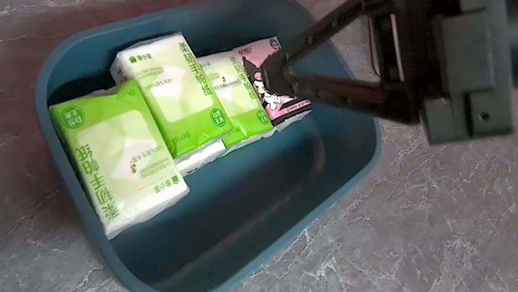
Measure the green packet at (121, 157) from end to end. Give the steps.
True span ~ 7.3 cm
Opposite edges: (91, 94), (150, 217)
Span in pixels = sqrt((150 - 91)**2 + (217 - 94)**2) = 136 px
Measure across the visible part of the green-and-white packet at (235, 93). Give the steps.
True span ~ 7.5 cm
Opposite edges: (222, 52), (250, 141)
Span in pixels = sqrt((250 - 222)**2 + (141 - 52)**2) = 93 px
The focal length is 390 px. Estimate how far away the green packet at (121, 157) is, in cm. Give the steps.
Distance = focal length * true span / span in pixels = 390 * 7.3 / 136 = 20.9 cm
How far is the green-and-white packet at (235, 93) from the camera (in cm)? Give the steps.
Distance = focal length * true span / span in pixels = 390 * 7.5 / 93 = 31.5 cm
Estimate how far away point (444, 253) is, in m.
0.389
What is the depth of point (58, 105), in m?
0.211
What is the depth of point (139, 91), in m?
0.236
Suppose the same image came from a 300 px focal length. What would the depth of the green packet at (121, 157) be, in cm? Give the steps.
Distance = focal length * true span / span in pixels = 300 * 7.3 / 136 = 16.1 cm
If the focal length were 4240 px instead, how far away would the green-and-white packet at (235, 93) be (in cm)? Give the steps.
Distance = focal length * true span / span in pixels = 4240 * 7.5 / 93 = 341.9 cm
